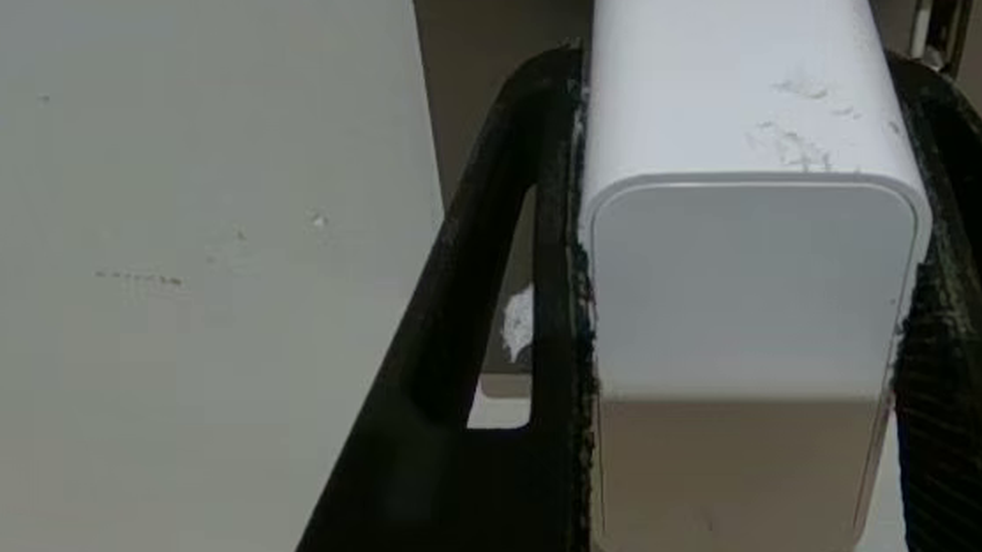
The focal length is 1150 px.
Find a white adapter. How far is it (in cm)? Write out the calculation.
Pixel: (757, 221)
Edges: (589, 259), (921, 259)
Span in pixels = 921 - 589 = 332 px
Real span ≈ 2.9 cm
Depth = focal length * real span / span in pixels = 1150 * 2.9 / 332 = 10.0 cm
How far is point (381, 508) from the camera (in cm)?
7.6
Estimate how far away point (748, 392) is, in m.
0.112
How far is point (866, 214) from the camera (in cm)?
9.8
